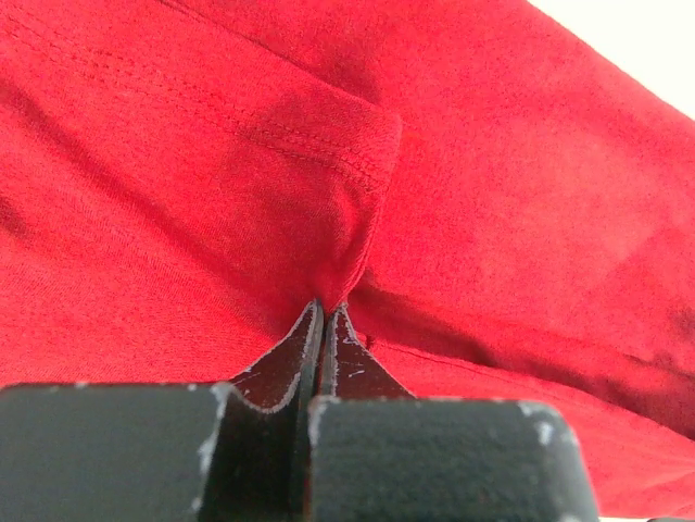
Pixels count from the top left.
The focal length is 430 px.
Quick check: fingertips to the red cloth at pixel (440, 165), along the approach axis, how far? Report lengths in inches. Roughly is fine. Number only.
2
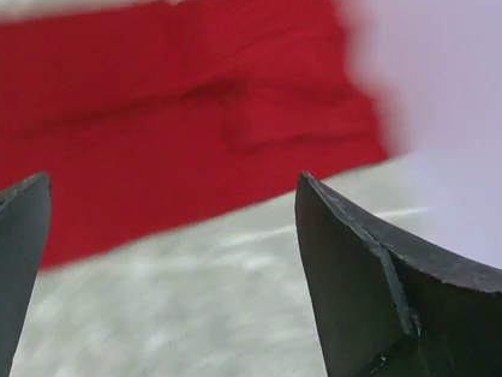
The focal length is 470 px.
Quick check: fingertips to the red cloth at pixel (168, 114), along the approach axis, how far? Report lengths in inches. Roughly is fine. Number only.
10
